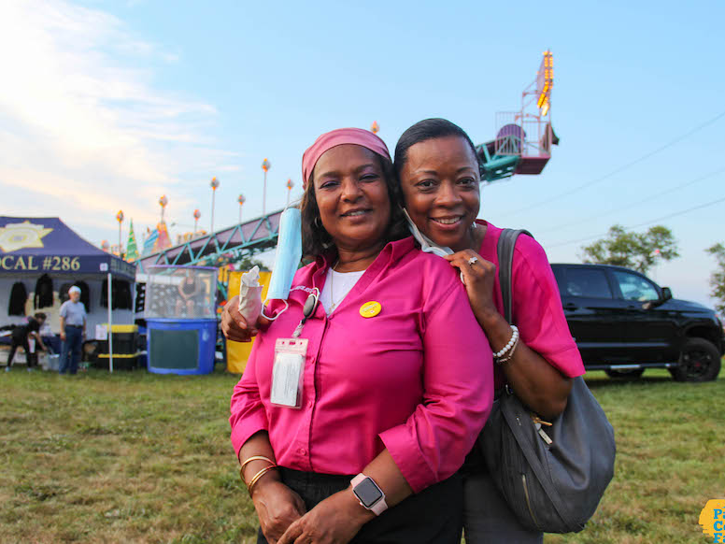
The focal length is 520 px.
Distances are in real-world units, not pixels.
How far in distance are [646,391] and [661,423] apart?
248 cm

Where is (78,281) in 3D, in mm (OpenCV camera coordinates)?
(-6821, 233, 12565)

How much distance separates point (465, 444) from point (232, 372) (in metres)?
10.4

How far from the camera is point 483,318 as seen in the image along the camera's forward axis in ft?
4.23

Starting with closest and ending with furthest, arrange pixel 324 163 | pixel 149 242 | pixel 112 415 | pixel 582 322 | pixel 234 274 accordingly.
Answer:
pixel 324 163 < pixel 112 415 < pixel 582 322 < pixel 234 274 < pixel 149 242

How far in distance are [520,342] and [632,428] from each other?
531 centimetres

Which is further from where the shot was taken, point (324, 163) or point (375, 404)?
point (324, 163)

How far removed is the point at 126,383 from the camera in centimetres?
917

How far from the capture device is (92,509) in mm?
3540

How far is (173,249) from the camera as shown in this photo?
23.1 m

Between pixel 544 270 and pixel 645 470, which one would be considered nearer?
pixel 544 270

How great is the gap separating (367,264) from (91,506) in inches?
129

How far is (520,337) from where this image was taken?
1.38 meters

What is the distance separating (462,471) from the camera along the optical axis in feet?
4.90

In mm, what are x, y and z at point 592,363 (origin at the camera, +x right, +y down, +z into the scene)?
(3582, 1415, 8151)

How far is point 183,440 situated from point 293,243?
4362 millimetres

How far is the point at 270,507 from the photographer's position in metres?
1.32

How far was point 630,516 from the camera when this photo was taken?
3.37m

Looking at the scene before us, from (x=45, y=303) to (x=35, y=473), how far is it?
30.9 ft

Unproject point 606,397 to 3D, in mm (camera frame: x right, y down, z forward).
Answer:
(3596, 1848, 7714)

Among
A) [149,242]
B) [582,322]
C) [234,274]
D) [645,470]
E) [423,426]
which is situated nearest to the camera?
[423,426]

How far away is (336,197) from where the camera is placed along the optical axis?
1444mm

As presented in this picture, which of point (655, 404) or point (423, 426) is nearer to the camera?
point (423, 426)
